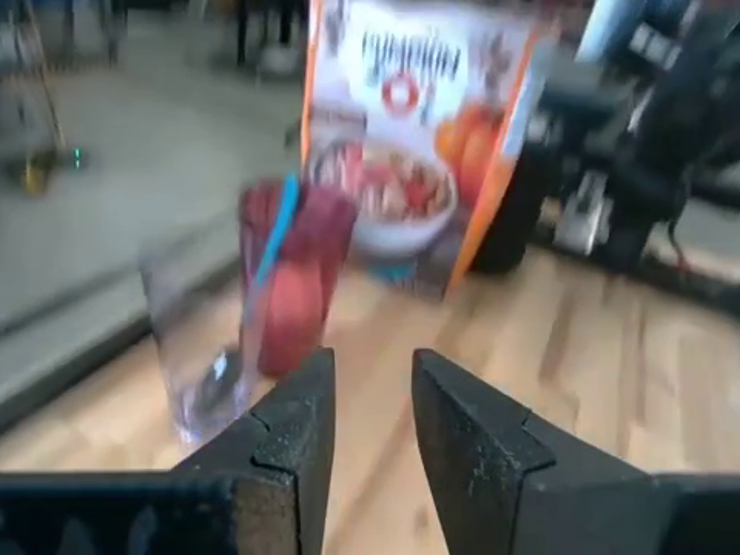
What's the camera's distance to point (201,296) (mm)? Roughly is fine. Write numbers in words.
Two hundred eighty-four millimetres.
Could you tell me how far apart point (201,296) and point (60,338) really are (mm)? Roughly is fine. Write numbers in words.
One thousand five hundred forty-six millimetres.
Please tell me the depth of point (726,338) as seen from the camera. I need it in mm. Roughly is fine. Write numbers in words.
Six hundred twenty-three millimetres.
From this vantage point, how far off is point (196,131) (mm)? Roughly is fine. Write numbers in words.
Three thousand two hundred forty millimetres.
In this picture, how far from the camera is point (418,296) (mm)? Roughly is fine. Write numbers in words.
Five hundred sixty-nine millimetres.
